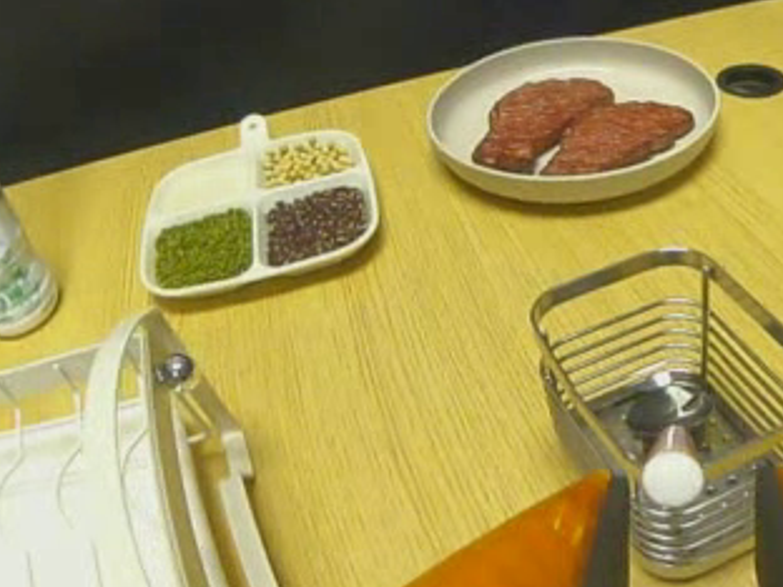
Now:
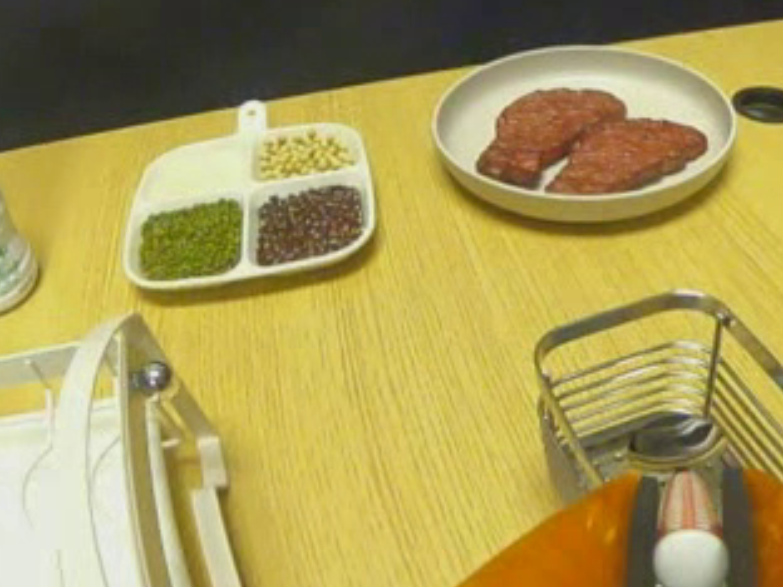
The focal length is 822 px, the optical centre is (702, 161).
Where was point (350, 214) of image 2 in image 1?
[354, 212]
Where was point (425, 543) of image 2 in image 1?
[446, 512]
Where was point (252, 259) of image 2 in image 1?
[263, 262]
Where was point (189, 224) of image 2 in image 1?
[201, 234]
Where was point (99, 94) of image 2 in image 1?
[103, 120]
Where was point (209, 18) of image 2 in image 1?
[204, 40]
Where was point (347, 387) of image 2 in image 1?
[363, 373]
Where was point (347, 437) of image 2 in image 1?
[366, 419]
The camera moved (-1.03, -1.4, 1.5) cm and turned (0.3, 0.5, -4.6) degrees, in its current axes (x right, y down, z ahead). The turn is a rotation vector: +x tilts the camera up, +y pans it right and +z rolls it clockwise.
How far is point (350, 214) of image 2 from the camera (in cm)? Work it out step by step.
In image 1: (354, 212)
Lens distortion: too large to triangulate
Depth ≈ 42.8 cm
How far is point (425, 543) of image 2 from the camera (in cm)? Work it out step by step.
In image 1: (446, 512)
Lens distortion: too large to triangulate
Depth ≈ 25.9 cm
